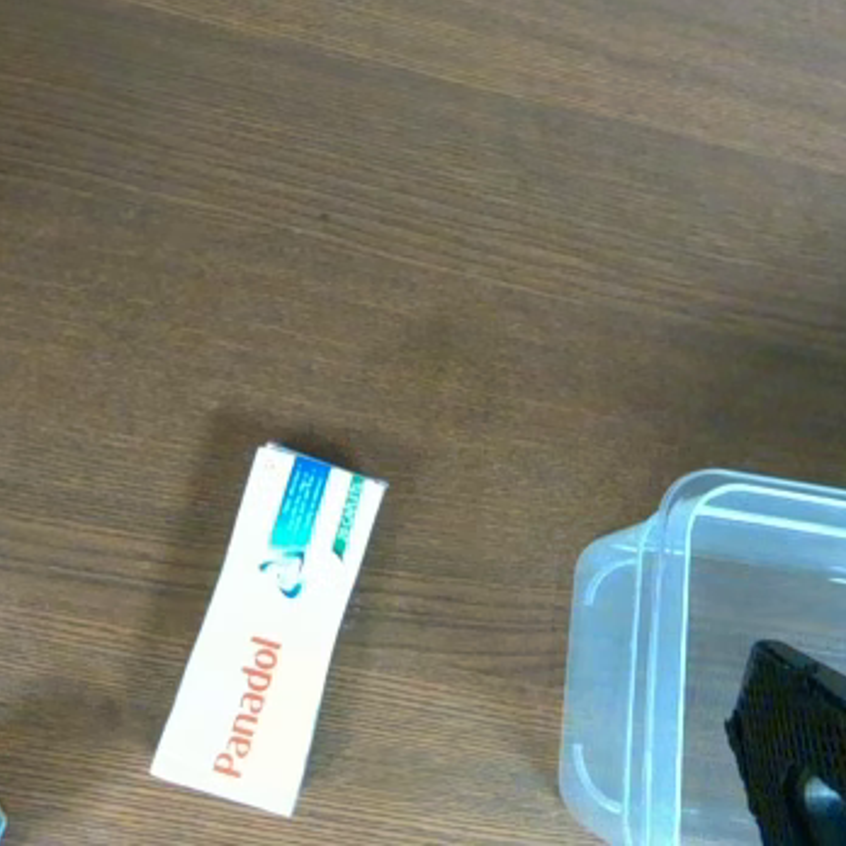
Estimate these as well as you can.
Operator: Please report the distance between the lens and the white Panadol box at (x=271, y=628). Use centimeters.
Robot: 28.1 centimeters, roughly.
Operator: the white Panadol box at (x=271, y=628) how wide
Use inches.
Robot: Something like 1.9 inches.
